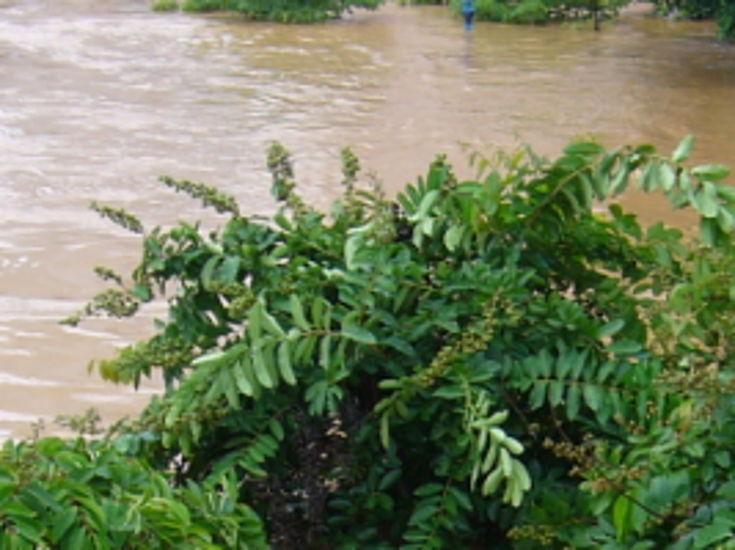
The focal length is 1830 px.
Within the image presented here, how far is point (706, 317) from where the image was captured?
618 cm

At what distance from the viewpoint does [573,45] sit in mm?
27381

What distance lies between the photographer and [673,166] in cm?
666

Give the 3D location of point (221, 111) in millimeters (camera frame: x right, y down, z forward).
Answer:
(-1648, -1851, 20815)

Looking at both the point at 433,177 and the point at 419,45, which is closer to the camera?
the point at 433,177

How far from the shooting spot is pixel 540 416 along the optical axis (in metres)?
6.99

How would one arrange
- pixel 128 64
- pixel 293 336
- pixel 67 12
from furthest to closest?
1. pixel 67 12
2. pixel 128 64
3. pixel 293 336

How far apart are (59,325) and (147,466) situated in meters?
4.90

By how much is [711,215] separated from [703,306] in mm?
422

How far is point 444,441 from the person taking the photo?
672 centimetres

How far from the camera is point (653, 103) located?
2113 centimetres

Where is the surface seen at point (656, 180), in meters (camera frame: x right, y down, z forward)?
(1.06, -0.35, 6.66)

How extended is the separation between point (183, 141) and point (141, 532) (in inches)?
529

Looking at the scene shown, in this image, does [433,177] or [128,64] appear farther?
[128,64]

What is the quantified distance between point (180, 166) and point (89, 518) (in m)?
12.1

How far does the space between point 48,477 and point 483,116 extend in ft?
48.2

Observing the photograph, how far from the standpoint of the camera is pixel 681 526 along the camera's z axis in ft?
18.8

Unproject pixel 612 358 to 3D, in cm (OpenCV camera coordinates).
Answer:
(91, 31, 676)

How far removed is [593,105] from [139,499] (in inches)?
623

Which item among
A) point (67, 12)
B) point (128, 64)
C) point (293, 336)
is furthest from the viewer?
point (67, 12)

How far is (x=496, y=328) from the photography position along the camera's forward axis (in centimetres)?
678

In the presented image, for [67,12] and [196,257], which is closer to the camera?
[196,257]

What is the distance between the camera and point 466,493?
22.2 ft
